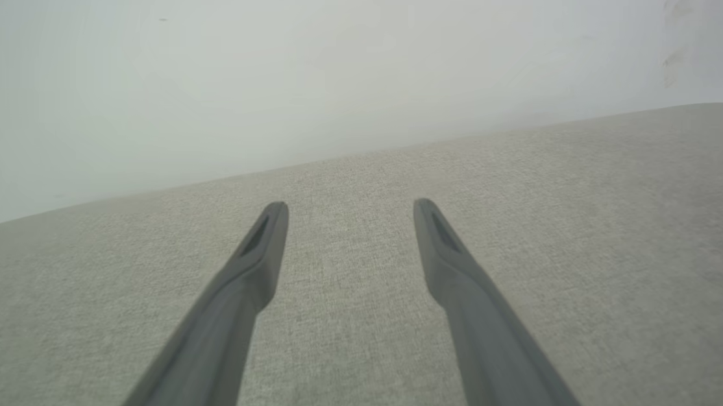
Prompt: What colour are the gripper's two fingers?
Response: Grey

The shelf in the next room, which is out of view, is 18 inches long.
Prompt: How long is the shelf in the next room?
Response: 18 inches

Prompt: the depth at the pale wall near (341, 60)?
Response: 465 millimetres

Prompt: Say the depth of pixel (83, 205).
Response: 330 millimetres

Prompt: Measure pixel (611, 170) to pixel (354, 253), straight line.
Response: 236 millimetres

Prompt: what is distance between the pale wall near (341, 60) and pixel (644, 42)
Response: 538 millimetres

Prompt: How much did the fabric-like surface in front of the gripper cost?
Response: Can't tell from the photo

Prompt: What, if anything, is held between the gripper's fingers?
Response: The gripper isn't holding anything between its fingers.

